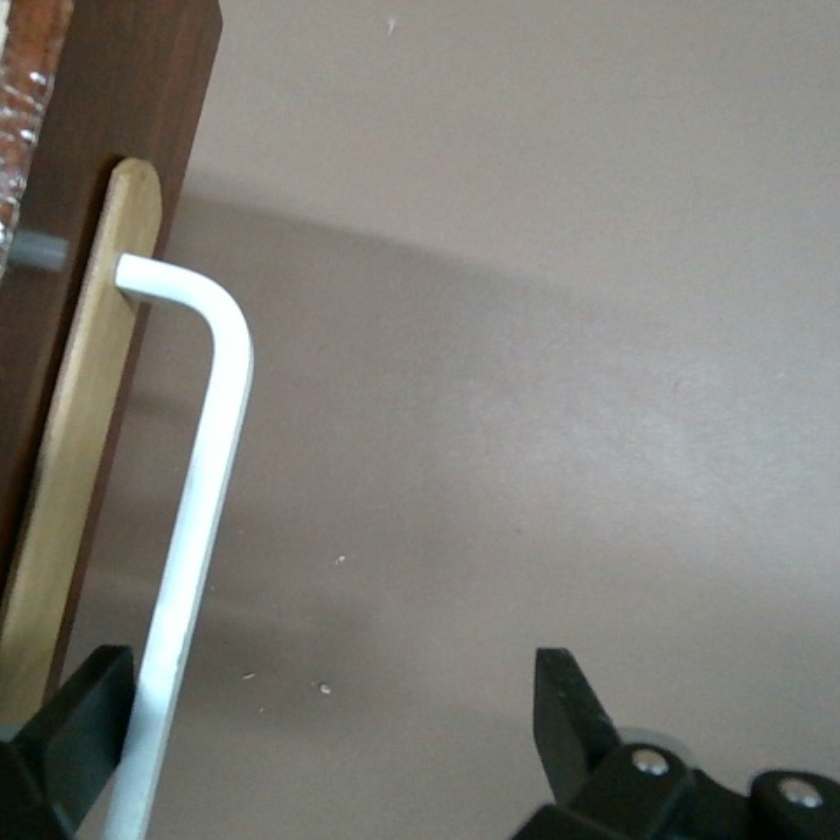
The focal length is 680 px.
How far should the hand move laterally to line up with the handle seen at column 198, row 506?
Answer:
0.026 m left
Given the wrist camera frame, should the end effector be moved up or down to point directly at the handle seen at column 198, row 506?
Answer:
Up
